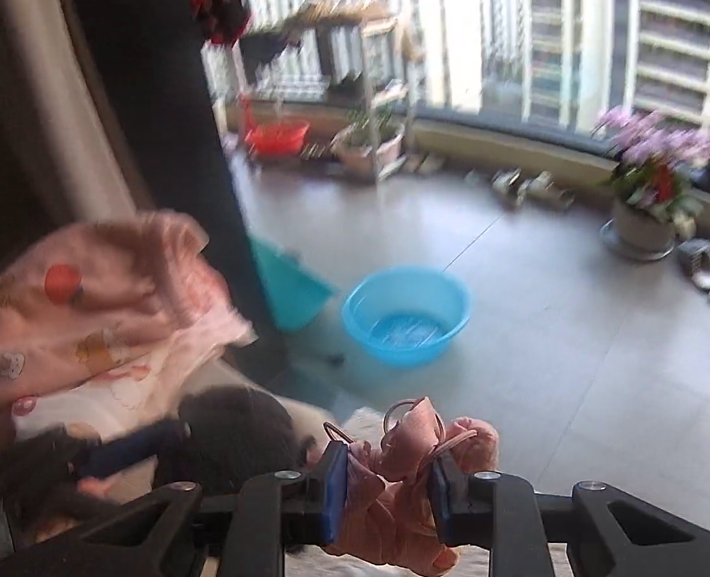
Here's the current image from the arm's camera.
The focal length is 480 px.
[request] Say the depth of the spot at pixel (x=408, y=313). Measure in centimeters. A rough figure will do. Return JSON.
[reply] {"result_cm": 145}
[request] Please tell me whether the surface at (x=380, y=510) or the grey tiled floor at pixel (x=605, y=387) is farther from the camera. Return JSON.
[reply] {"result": "grey tiled floor at pixel (x=605, y=387)"}
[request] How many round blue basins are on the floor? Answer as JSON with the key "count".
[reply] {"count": 1}
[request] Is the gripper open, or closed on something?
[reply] The gripper is closed on something.
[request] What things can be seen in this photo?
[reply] In view are a gripper, a bunched pink item, pink printed fabric, a blue basin, a red basin, a rack, potted plants, some shoes and a grey tiled floor.
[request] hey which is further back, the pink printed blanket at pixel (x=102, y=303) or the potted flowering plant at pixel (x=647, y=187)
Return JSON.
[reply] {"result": "potted flowering plant"}
